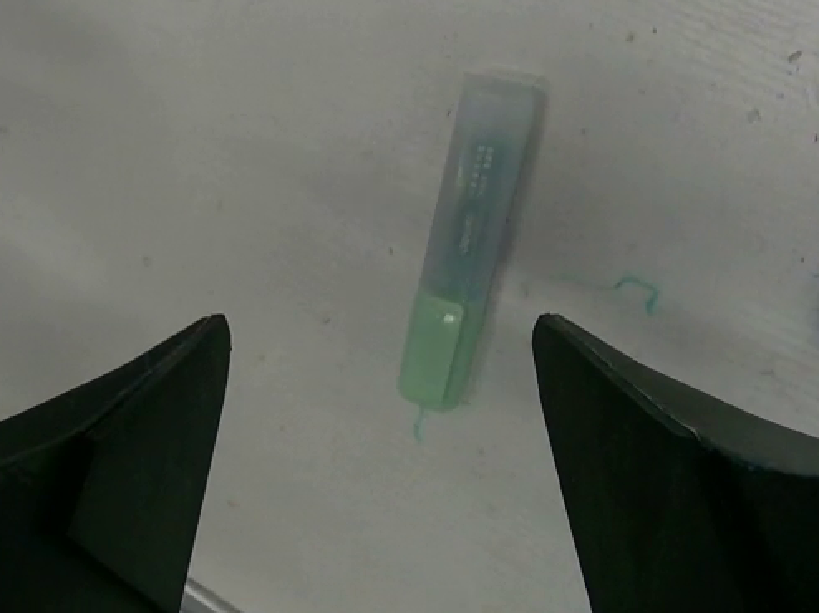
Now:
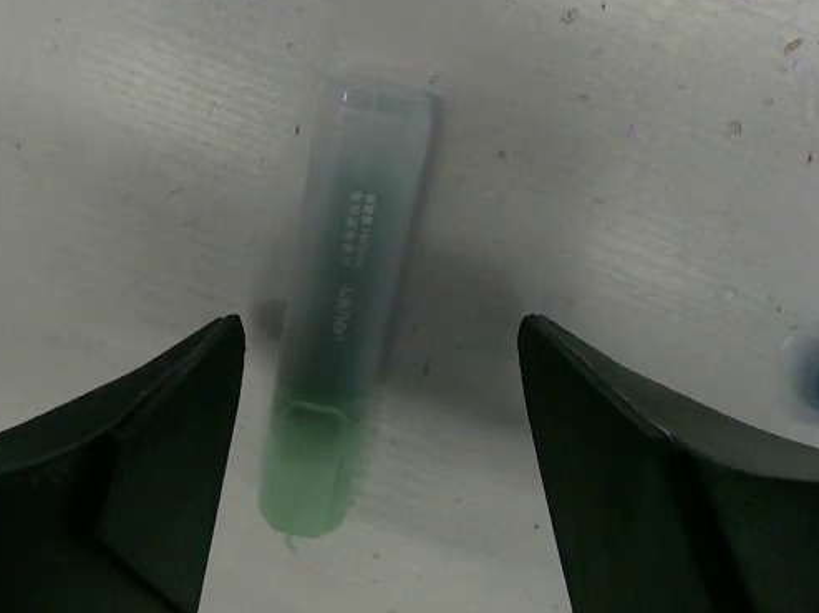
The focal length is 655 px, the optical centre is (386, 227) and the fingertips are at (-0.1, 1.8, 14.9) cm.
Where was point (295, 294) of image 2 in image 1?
[434, 219]
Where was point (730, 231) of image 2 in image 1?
[757, 193]
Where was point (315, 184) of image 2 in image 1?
[454, 145]
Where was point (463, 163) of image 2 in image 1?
[557, 136]
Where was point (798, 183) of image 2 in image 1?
[809, 157]
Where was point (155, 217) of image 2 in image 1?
[349, 170]
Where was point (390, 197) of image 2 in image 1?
[504, 155]
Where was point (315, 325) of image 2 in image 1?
[446, 242]
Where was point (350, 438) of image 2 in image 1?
[466, 329]
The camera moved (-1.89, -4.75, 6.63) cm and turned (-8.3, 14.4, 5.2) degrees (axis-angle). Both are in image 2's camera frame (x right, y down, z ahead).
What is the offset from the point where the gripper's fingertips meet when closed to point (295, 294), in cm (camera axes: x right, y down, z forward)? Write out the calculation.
Same point in image 1: (434, 219)
Lens distortion: small
Corrected for the turn = (434, 219) rotated by (8.3, -14.4, -5.2) degrees = (262, 125)
Parallax in y = 125 − 294 = -169 px
Pixels from centre = 125 − 227 = -102 px
Depth = (focal length × move down − pixels from centre × move ahead) / parallax = (655 × (-4.75) − (-102) × 6.63) / (-169) = (-3111.25 − (-676.26)) / (-169) = -2434.99 / (-169) = 14.4 cm
Right of the camera = (x − centre x) × depth / focal length = (295 − 386) × 14.4 / 655 = -2.0 cm
Down from the camera = (y − centre y) × depth / focal length = (294 − 227) × 14.4 / 655 = 1.5 cm
Offset = (right, down, depth) − fingertips = (-2.0, 1.5, 14.4) − (-0.1, 1.8, 14.9) = (-1.9, -0.3, -0.5) cm
Would closing now pinch that exact spot? yes
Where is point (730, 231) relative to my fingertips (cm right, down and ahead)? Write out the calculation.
Same point in image 1: (757, 193)
Lens distortion: small
Corrected for the turn = (757, 193) rotated by (8.3, -14.4, -5.2) degrees = (560, 80)
Parallax in x = 560 − 730 = -170 px
Pixels from centre = 560 − 386 = 174 px
Depth = (focal length × move right − pixels from centre × move ahead) / parallax = (655 × (-1.89) − 174 × 6.63) / (-170) = (-1237.95 − 1153.62) / (-170) = -2391.57 / (-170) = 14.1 cm
Right of the camera = (x − centre x) × depth / focal length = (730 − 386) × 14.1 / 655 = 7.4 cm
Down from the camera = (y − centre y) × depth / focal length = (231 − 227) × 14.1 / 655 = 0.1 cm
Offset = (right, down, depth) − fingertips = (7.4, 0.1, 14.1) − (-0.1, 1.8, 14.9) = (7.5, -1.7, -0.8) cm
Would closing now pinch that exact spot? no
